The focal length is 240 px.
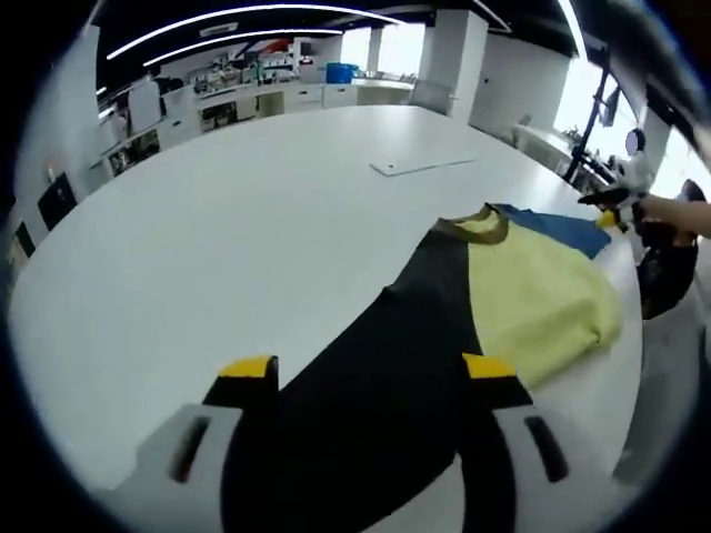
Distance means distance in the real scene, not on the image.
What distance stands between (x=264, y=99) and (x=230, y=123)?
83.07 inches

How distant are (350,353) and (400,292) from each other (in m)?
0.075

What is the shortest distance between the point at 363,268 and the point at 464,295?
10.6 centimetres

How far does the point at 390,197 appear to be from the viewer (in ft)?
1.103

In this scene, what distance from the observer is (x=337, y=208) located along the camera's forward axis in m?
0.305

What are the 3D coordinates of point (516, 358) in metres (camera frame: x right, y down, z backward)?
(0.140, 0.091, -0.171)

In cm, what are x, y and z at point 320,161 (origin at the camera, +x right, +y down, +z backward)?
(-8.4, -18.6, -40.8)

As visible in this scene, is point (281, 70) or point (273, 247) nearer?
point (273, 247)

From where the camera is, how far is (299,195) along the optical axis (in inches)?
12.63

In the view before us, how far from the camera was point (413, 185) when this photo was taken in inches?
14.50

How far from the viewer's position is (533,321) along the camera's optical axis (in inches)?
7.81

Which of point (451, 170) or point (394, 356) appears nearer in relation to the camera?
point (394, 356)

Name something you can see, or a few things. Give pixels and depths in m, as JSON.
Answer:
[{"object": "white table", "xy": [200, 233], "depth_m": 0.252}, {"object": "black sleeve", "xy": [378, 378], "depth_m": 0.158}]

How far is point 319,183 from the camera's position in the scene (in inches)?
13.65

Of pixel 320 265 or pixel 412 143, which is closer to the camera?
pixel 320 265

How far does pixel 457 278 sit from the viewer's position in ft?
0.760

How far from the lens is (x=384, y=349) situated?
0.176m

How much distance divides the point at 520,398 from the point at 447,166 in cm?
48.1
